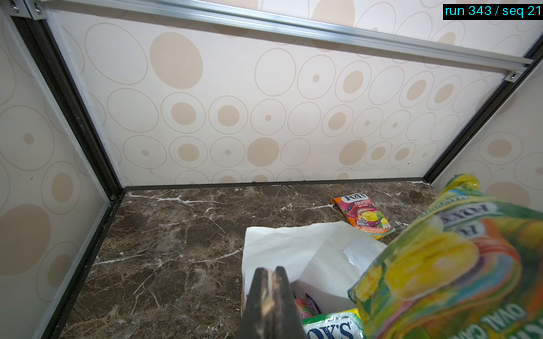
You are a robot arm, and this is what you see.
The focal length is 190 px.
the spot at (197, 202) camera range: 0.544m
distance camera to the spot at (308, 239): 0.239m
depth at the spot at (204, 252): 0.443m
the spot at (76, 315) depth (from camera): 0.331m
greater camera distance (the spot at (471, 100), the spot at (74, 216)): The spot at (471, 100)
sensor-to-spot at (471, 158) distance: 0.718m
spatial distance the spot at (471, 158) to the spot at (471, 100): 0.211m
